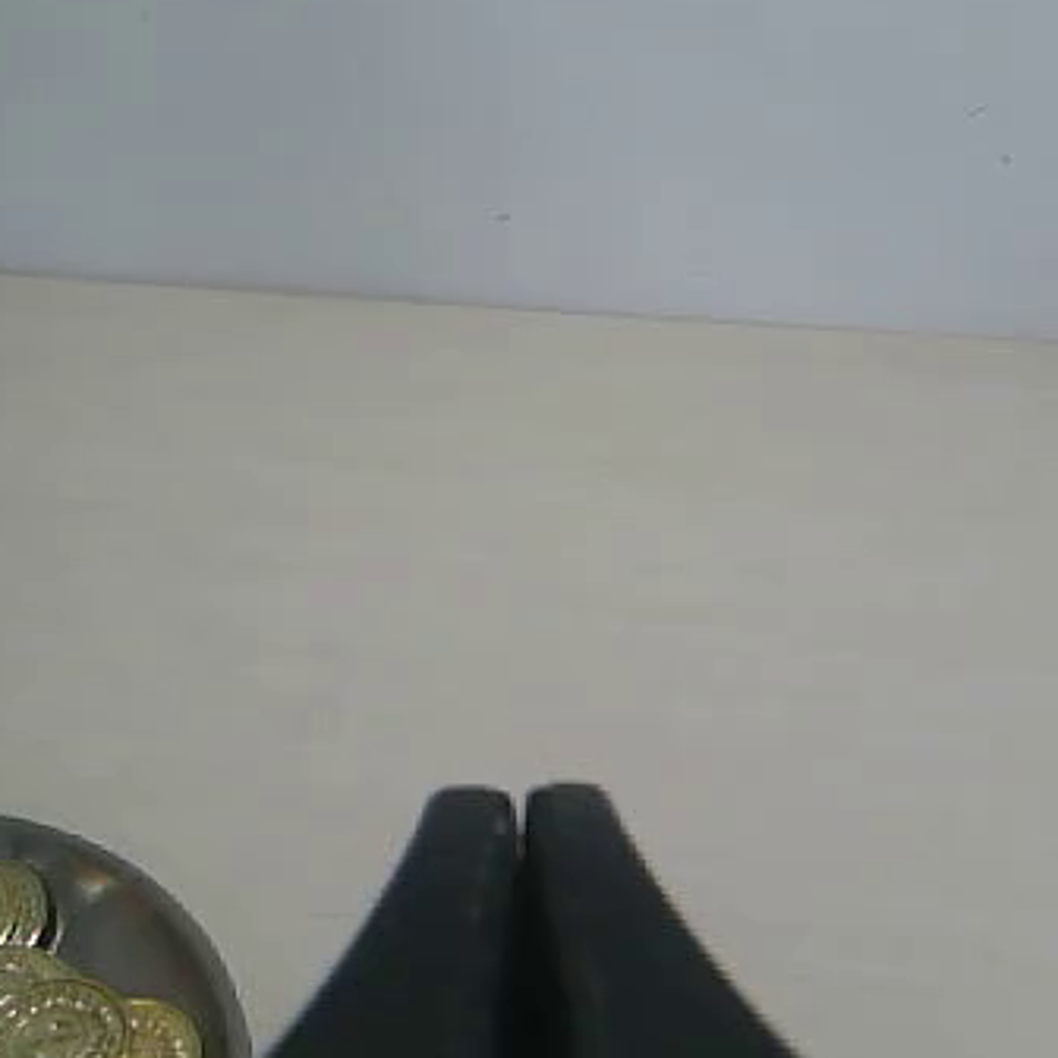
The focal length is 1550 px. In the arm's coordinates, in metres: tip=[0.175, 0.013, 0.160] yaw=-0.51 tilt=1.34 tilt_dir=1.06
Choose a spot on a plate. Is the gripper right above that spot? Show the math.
Plate: pixel (152, 917)
Going straight down, the gripper lands: below the picture
Offset right in the picture ≈ -0.087 m
Offset up in the picture ≈ 0.178 m
Picture right, in the arm's axes = (cos(yaw), sin(yaw)) = (cos(-0.51), sin(-0.51)) = (0.873, -0.488)
Picture up, in the arm's axes = (-sin(yaw), cos(yaw)) = (0.488, 0.873)
Move = offset right · picture right + offset up · picture up = -0.087 · (0.873, -0.488) + 0.178 · (0.488, 0.873) = (0.011, 0.198) m
Goal = tip + move = (0.175, 0.013) + (0.011, 0.198) = (0.186, 0.211) m
Length of the move = √(0.011² + 0.198²) = 0.198 m
Lined up (within 0.02 m)? 0.198 ≥ 0.02, so no
